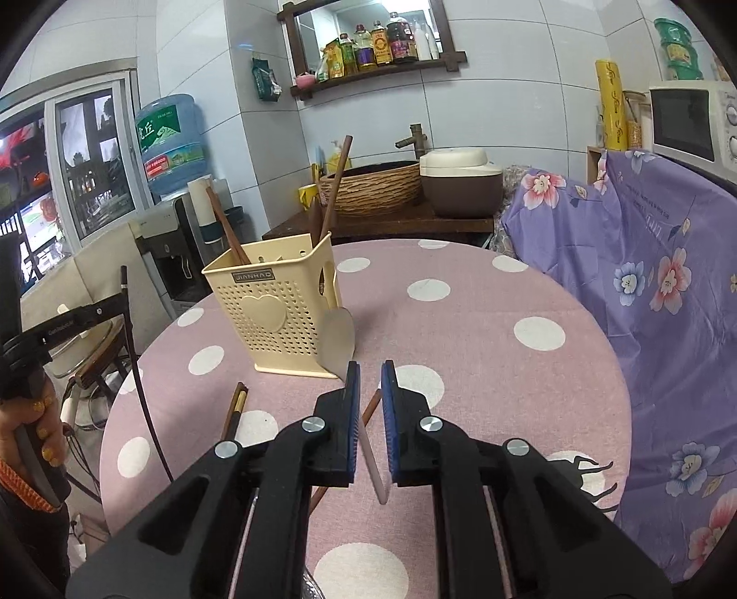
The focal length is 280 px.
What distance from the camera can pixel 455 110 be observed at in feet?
3.08

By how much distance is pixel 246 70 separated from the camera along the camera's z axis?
0.76m

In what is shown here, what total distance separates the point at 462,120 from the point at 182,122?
110.2 cm

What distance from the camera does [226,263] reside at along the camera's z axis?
31.3 cm

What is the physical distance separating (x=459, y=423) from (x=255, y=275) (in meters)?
0.24

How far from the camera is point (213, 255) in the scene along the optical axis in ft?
3.12

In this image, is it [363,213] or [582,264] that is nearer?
[582,264]

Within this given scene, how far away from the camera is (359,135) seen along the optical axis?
1.12 metres

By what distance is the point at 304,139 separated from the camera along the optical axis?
1.20 metres

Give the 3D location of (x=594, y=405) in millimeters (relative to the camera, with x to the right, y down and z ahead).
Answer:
(233, 111, 206)

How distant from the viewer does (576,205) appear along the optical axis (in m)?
0.58

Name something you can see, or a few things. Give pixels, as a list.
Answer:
- white-handled metal spatula (340,341)

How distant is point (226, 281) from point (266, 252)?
0.229 ft

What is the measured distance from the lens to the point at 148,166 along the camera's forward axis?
2.423 ft

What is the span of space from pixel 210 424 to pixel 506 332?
1.288 feet

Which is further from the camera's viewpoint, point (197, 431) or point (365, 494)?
point (197, 431)

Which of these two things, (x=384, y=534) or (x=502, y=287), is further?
(x=502, y=287)

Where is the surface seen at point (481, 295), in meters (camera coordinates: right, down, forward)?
(0.174, -0.003, 0.415)
